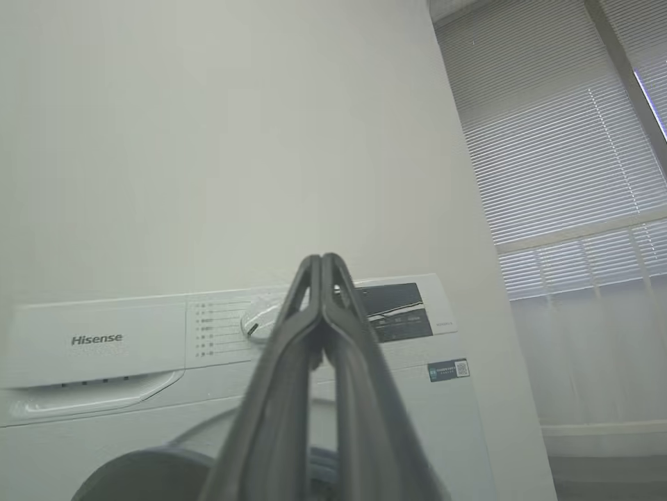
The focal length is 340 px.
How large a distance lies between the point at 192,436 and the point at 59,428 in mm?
141

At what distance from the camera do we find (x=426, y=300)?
55.3 cm

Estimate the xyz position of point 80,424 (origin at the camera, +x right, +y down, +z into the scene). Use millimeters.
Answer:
(-281, 193, 372)

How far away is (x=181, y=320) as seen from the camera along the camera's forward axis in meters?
0.443

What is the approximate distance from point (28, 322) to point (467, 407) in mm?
588

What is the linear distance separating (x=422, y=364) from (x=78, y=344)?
0.449 m

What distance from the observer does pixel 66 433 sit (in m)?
0.366

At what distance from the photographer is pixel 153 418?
39.4 centimetres

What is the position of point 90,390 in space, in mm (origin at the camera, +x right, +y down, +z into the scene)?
(-277, 160, 385)

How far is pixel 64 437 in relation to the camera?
1.199 feet

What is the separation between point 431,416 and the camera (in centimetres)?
48.6

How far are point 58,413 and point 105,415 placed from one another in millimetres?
49

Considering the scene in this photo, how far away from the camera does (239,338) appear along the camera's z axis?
1.486ft

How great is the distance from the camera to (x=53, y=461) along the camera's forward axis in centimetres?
35.7

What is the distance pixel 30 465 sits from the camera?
0.350 metres

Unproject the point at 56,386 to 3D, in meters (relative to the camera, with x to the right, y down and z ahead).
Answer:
(-0.311, 0.153, 0.377)
